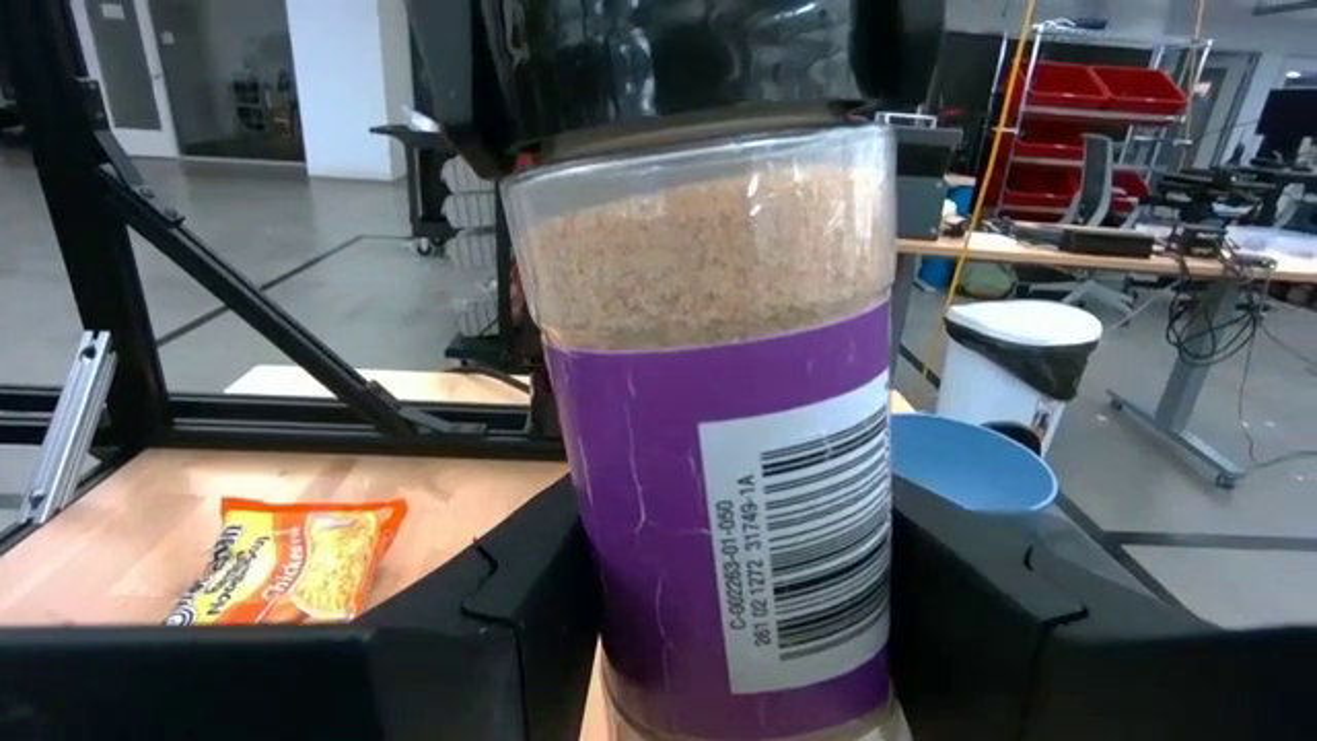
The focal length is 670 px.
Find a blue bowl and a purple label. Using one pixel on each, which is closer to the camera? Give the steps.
Blue bowl: pixel (953, 455), depth ~ 54.4 cm
Purple label: pixel (725, 435), depth ~ 6.9 cm
Depths: 6.9 < 54.4
Closer: purple label
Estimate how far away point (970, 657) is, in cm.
7.0
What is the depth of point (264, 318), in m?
0.534
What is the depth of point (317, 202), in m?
5.121
